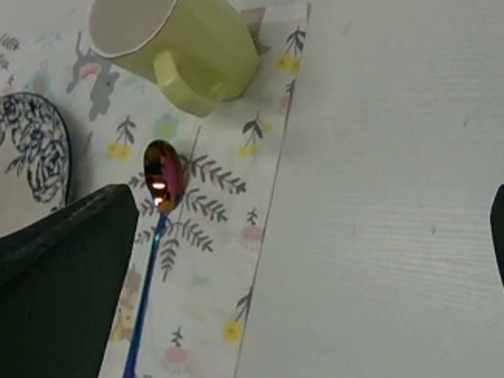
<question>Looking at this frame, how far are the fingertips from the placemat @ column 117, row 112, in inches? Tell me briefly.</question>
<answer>Approximately 16.5 inches.</answer>
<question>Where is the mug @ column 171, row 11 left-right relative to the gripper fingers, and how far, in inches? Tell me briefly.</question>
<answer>Estimate: 3.4 inches left.</answer>
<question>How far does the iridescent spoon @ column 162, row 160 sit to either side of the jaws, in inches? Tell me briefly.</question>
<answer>4.4 inches left, roughly.</answer>
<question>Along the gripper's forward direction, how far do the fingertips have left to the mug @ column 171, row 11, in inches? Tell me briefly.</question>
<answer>8.3 inches.</answer>
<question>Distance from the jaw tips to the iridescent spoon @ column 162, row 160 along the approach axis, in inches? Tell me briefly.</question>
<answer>About 7.3 inches along the axis.</answer>
